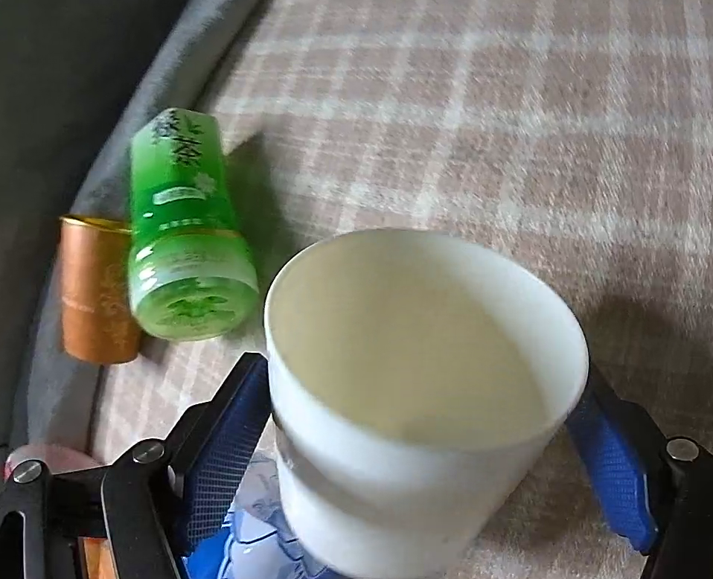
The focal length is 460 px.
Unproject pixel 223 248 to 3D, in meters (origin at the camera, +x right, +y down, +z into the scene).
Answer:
(-0.062, -0.018, 0.206)

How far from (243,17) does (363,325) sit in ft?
1.014

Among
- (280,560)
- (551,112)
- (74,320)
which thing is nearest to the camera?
(280,560)

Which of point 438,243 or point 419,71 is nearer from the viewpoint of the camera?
point 438,243

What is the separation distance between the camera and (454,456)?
2.93 inches

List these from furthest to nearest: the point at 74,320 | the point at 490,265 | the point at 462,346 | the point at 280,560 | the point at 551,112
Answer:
the point at 74,320 > the point at 551,112 > the point at 280,560 > the point at 490,265 > the point at 462,346

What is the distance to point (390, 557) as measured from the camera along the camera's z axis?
10.6 cm

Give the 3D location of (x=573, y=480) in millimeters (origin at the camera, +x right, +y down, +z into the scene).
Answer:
(78, 74, 148)

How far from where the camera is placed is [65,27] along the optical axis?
24.8 cm

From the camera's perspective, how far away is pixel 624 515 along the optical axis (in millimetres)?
67

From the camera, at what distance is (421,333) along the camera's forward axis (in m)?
0.098

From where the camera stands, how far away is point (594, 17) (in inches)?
6.85

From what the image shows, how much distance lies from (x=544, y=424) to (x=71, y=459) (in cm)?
33.0

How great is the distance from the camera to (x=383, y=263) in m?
0.114

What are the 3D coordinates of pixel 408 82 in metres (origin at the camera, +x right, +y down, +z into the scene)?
(0.026, -0.109, 0.223)

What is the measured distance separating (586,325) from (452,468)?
0.107 metres

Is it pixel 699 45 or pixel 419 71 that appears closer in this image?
pixel 699 45

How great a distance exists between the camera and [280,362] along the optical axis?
0.284 feet

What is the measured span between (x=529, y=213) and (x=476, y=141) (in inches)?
1.73

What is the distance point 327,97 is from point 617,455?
237 mm

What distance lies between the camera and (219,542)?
0.481ft

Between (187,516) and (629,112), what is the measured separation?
0.676 ft

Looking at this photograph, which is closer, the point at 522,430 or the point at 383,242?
the point at 522,430
